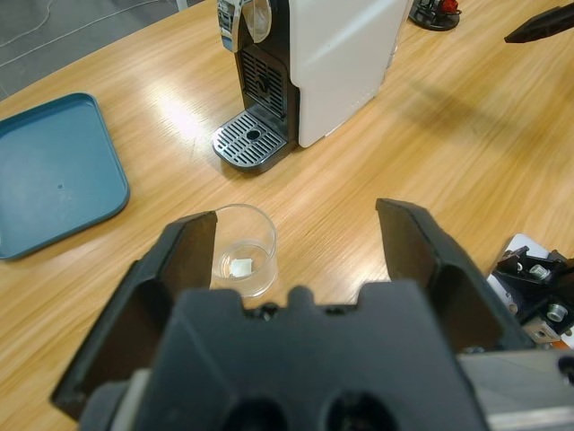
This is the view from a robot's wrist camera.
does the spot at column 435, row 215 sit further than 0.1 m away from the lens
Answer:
Yep
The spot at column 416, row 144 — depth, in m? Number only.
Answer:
0.381
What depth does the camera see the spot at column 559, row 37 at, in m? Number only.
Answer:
0.524
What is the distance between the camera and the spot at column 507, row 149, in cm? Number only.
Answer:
38.2
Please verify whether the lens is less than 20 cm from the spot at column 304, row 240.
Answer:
Nope
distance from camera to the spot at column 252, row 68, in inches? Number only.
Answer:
11.6
